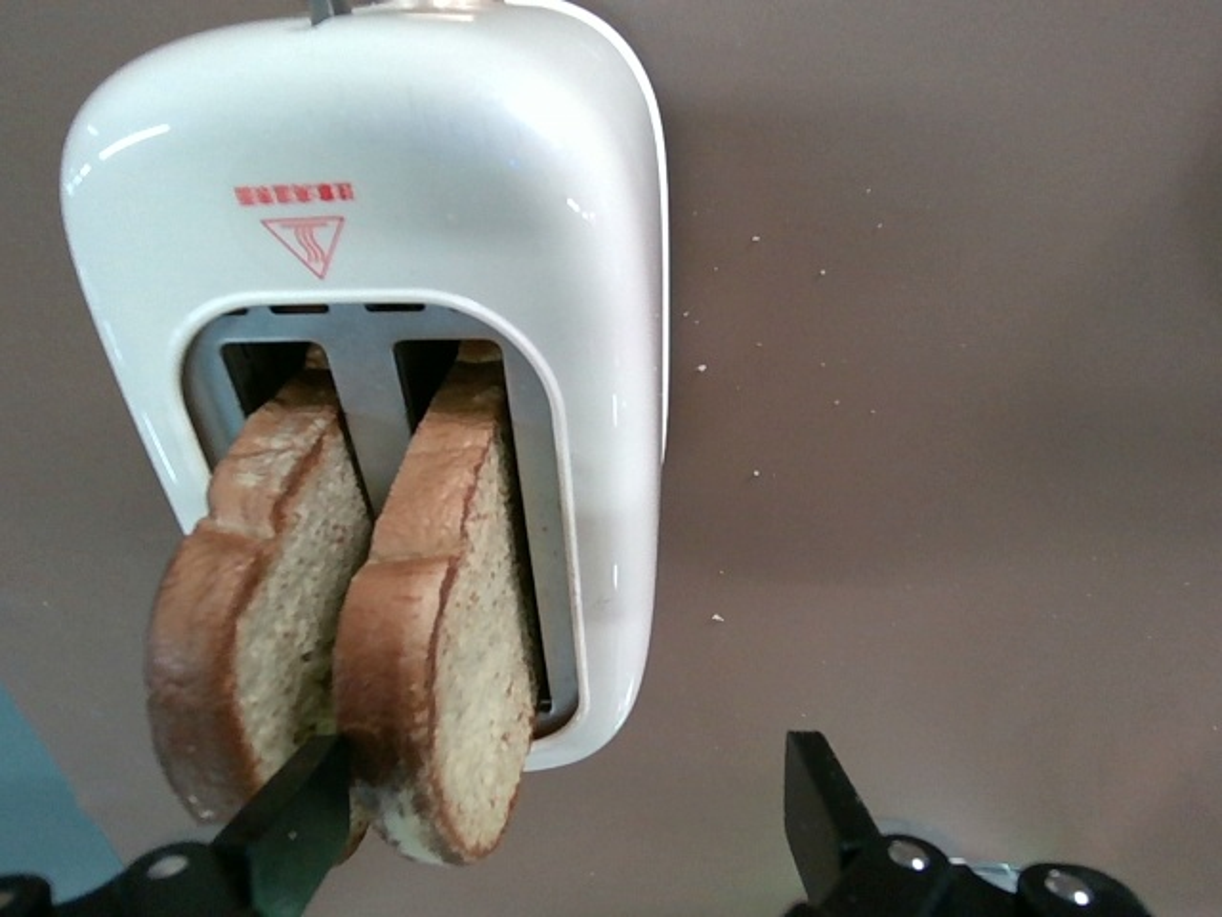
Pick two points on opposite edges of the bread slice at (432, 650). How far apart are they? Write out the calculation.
Real size ≈ 9.7 cm
Opposite edges: (423, 419), (442, 860)
Size in the image = √((442 − 423)² + (860 − 419)²) = 441 px
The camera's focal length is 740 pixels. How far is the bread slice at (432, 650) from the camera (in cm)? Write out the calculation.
Depth = focal length × real size / size in the image = 740 × 9.7 / 441 = 16.3 cm
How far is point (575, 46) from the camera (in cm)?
19.9
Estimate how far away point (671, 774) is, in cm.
51.5
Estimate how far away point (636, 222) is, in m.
0.169
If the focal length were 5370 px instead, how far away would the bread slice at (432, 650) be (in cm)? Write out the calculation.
Depth = focal length × real size / size in the image = 5370 × 9.7 / 441 = 118.1 cm
